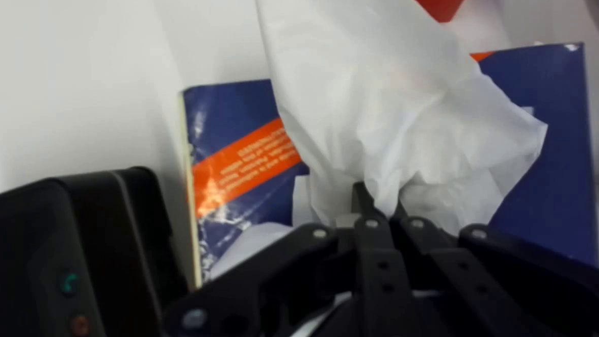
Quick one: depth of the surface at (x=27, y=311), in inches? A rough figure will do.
It's 7 inches away.
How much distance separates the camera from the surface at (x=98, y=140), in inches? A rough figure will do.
10 inches, roughly.
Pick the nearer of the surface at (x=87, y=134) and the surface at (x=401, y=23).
The surface at (x=401, y=23), I think.
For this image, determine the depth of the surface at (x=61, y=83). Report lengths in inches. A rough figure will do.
10 inches.
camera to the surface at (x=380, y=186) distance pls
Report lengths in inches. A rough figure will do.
Maybe 6 inches.
